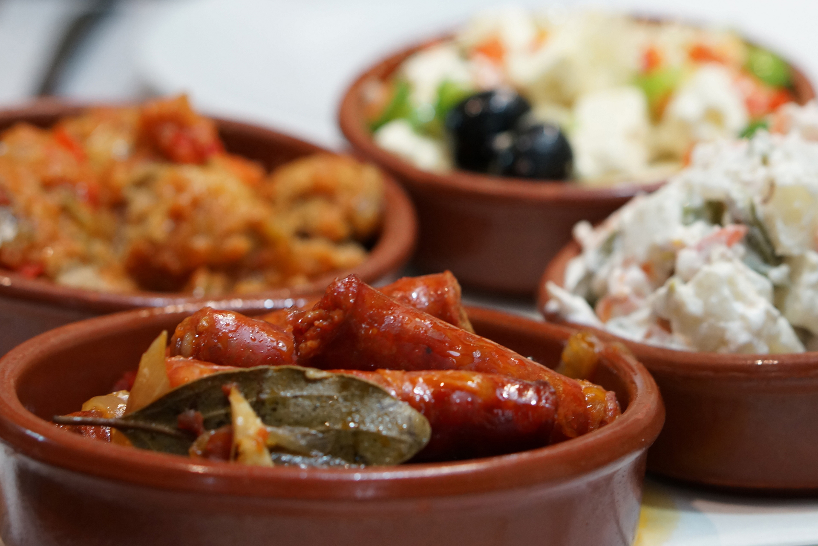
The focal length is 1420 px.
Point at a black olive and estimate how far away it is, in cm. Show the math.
Pixel: (482, 125)
Endpoints: (455, 161), (511, 91)
Span in the image = sqrt((511 - 455)**2 + (161 - 91)**2) = 90 px
Physical span ~ 2.5 cm
Distance = focal length * physical span / span in the image = 1420 * 2.5 / 90 = 39.4 cm
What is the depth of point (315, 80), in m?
0.529
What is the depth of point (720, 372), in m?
0.270
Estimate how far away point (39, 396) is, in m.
0.264
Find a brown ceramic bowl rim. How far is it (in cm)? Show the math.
Pixel: (472, 178)
Endpoints: (341, 129), (812, 97)
Span in the image = sqrt((812 - 341)**2 + (129 - 97)**2) = 472 px
Physical span ~ 12.4 cm
Distance = focal length * physical span / span in the image = 1420 * 12.4 / 472 = 37.3 cm
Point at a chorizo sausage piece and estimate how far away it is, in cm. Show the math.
Pixel: (418, 346)
Endpoints: (305, 314), (594, 408)
Span in the image = sqrt((594 - 305)**2 + (408 - 314)**2) = 304 px
Physical span ~ 5.3 cm
Distance = focal length * physical span / span in the image = 1420 * 5.3 / 304 = 24.8 cm
